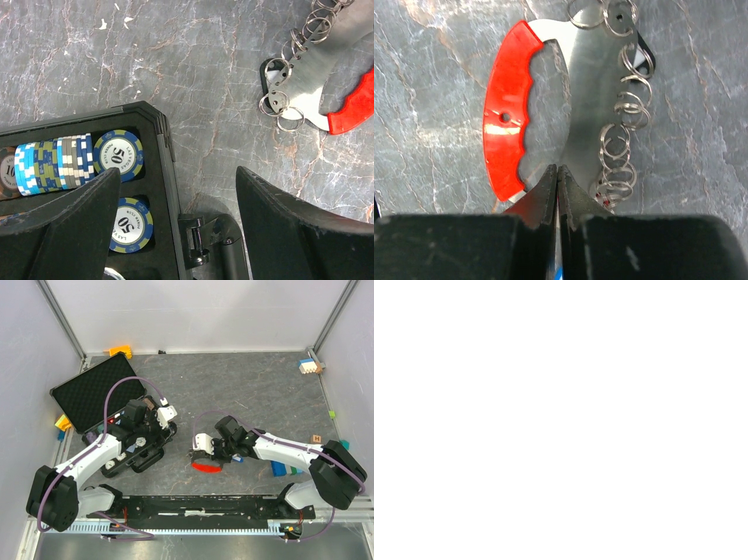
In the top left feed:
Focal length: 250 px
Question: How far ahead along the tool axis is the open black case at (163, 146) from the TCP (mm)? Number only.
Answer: 32

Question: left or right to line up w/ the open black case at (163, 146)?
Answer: left

